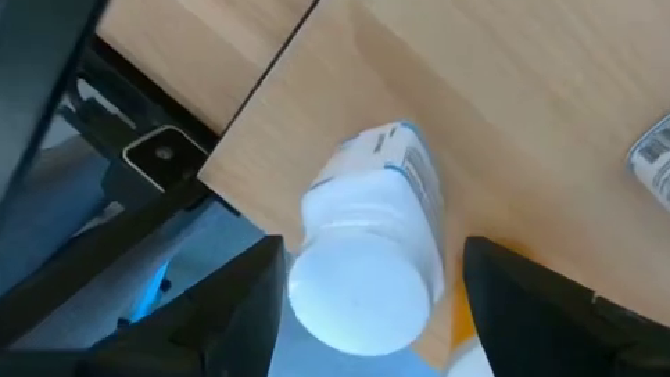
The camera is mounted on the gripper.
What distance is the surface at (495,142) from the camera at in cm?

Judging by eye, the surface at (495,142) is 17.5 centimeters from the camera.

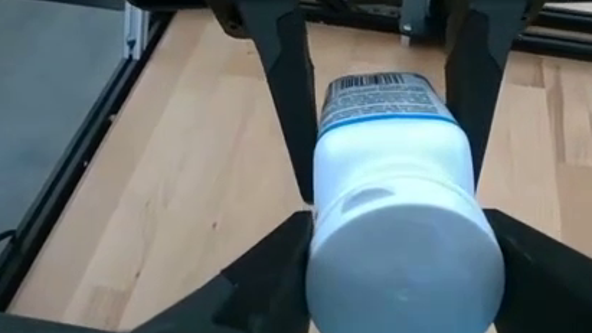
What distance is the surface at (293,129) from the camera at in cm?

Judging by eye, the surface at (293,129) is 14.9 centimeters from the camera.

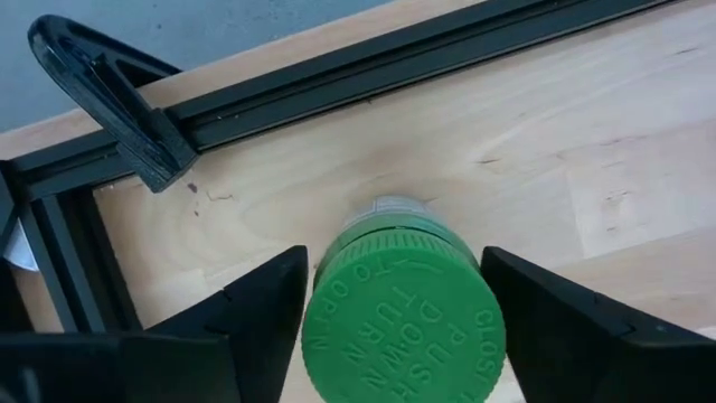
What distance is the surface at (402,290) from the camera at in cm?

Judging by eye, the surface at (402,290) is 7.4 centimeters from the camera.

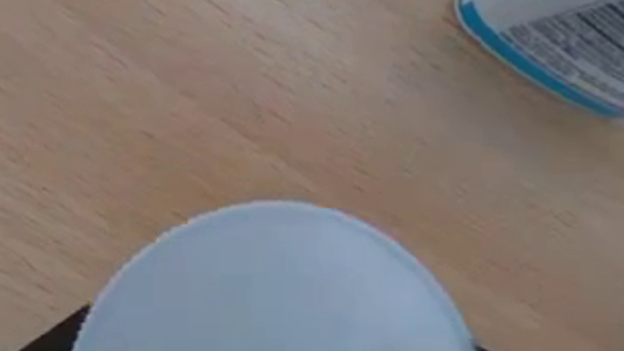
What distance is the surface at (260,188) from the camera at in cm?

Judging by eye, the surface at (260,188) is 14.1 centimeters from the camera.

